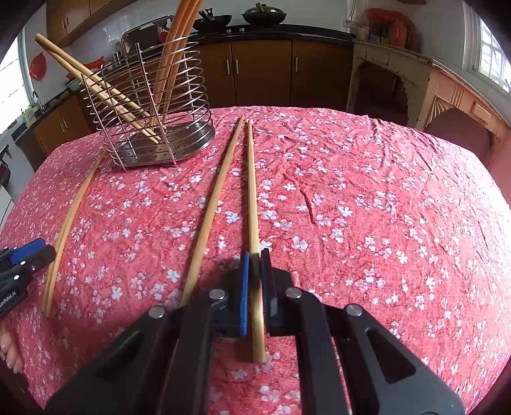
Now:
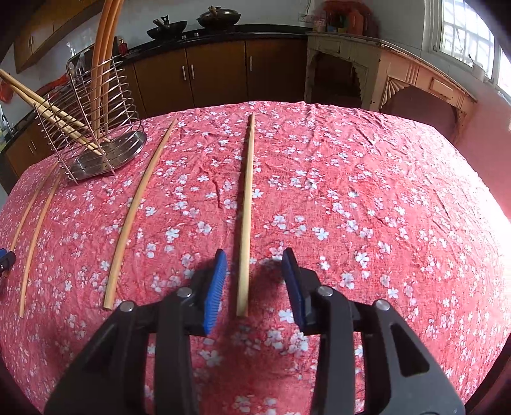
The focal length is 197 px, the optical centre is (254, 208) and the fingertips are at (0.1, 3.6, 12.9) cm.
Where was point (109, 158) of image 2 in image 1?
[172, 148]
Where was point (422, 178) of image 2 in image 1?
[469, 209]
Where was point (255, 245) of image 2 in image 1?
[350, 266]
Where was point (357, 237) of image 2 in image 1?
[427, 262]
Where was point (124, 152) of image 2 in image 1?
[191, 144]
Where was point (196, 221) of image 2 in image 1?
[290, 235]
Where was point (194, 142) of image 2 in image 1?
[270, 143]
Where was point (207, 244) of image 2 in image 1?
[304, 262]
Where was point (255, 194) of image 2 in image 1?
[346, 212]
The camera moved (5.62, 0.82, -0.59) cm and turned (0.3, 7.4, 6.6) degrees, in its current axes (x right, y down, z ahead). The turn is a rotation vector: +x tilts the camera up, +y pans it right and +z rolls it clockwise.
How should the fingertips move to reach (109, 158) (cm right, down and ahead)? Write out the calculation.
Match in image 1: (172, 148)
Lens distortion: too large to triangulate
Depth by eye ≈ 20.3 cm
Right of the camera ≈ -19.5 cm
Down from the camera ≈ -6.6 cm
Offset = (right, down, depth) - fingertips = (-19.5, -6.6, 20.3) - (0.1, 3.6, 12.9) = (-19.6, -10.2, 7.4) cm
Between the fingers? no
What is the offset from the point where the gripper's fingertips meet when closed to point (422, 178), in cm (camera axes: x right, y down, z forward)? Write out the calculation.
Match in image 1: (469, 209)
Lens distortion: too large to triangulate
Depth by eye ≈ 19.0 cm
Right of the camera ≈ 22.5 cm
Down from the camera ≈ -4.0 cm
Offset = (right, down, depth) - fingertips = (22.5, -4.0, 19.0) - (0.1, 3.6, 12.9) = (22.4, -7.6, 6.1) cm
Between the fingers? no
